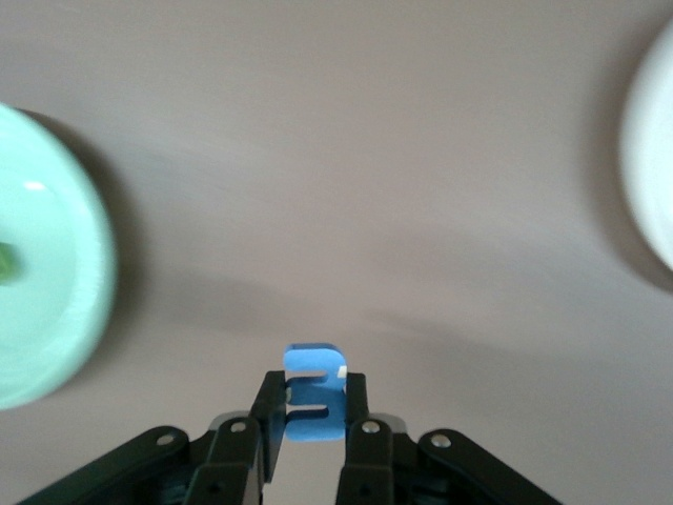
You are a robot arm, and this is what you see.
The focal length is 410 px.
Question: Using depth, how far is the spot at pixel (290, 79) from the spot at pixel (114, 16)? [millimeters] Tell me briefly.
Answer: From the spot at pixel (290, 79) to the spot at pixel (114, 16) it is 118 millimeters.

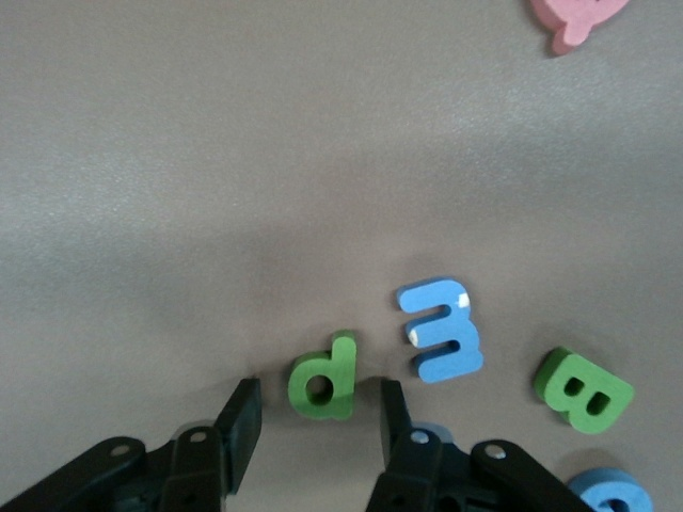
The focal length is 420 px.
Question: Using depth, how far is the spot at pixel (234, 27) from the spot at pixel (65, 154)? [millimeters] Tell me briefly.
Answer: From the spot at pixel (234, 27) to the spot at pixel (65, 154) it is 72 millimeters.

